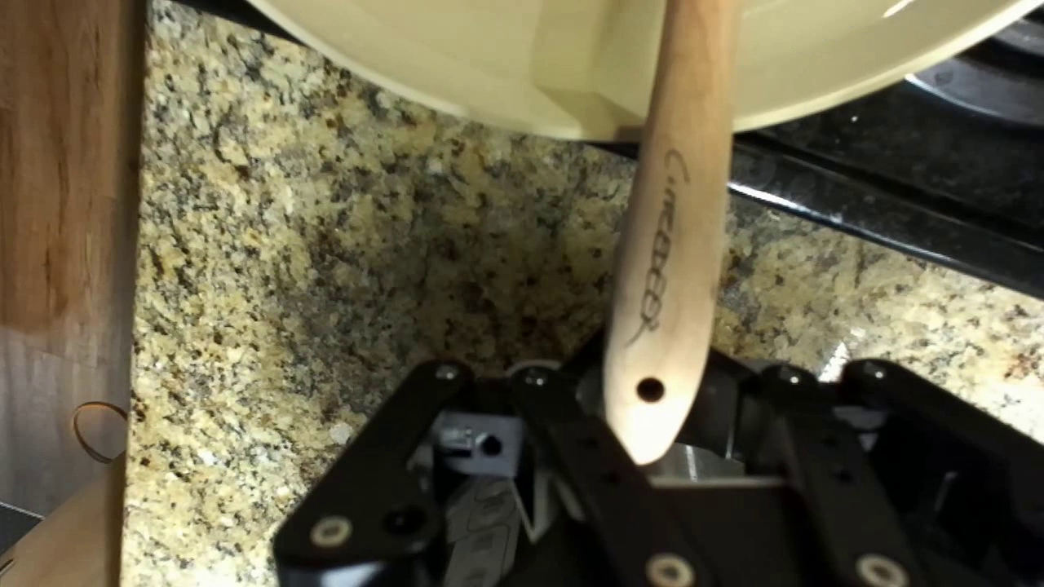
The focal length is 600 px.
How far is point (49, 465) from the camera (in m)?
1.61
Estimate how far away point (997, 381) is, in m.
0.29
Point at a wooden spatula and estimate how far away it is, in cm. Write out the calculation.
Position in the image: (672, 239)
Edges: (625, 223), (723, 237)
Apparent size = √((723 − 625)² + (237 − 223)²) = 99 px
Real size ≈ 2.1 cm
Depth = focal length × real size ÷ apparent size = 600 × 2.1 ÷ 99 = 12.7 cm
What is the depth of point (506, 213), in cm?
28.8
